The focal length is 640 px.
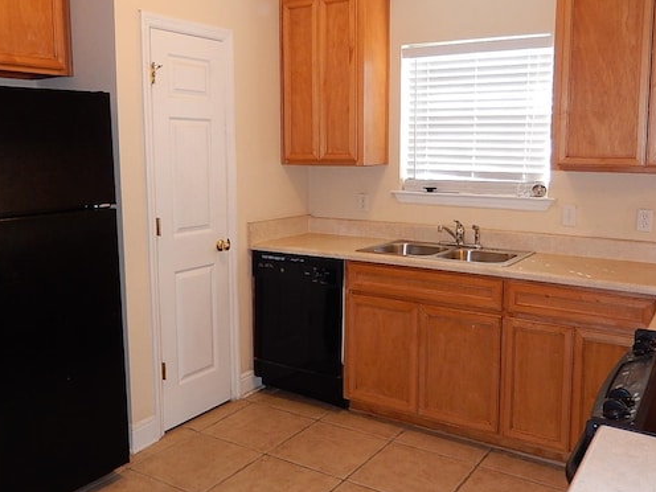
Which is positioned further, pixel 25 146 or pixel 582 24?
pixel 582 24

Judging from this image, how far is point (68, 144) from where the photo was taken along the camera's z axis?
2.55 metres

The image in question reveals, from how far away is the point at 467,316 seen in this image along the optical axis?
3.08 metres

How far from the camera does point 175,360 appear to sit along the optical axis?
3.33 m

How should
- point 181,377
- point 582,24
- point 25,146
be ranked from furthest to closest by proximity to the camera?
point 181,377, point 582,24, point 25,146

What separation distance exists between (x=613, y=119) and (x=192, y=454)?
2.50 m

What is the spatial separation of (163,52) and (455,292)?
1.83m

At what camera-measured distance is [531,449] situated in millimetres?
3054

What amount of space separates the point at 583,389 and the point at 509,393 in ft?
1.12

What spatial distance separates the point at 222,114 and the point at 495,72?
59.0 inches

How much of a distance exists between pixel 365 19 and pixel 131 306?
196cm

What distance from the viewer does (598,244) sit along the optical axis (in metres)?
3.22

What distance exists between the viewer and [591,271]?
2883 mm

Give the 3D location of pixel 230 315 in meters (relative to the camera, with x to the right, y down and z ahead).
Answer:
(-0.55, 0.40, 3.67)

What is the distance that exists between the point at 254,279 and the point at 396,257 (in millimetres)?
957

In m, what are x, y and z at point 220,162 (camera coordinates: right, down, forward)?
(-0.59, -0.46, 3.48)

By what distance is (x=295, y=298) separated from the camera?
11.9 feet

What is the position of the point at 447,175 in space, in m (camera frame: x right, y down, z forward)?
(0.70, -0.41, 3.71)

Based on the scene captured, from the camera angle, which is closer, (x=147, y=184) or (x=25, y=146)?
(x=25, y=146)

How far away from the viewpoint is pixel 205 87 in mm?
3344

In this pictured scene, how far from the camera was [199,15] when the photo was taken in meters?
3.26

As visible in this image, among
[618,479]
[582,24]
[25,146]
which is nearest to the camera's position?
[618,479]
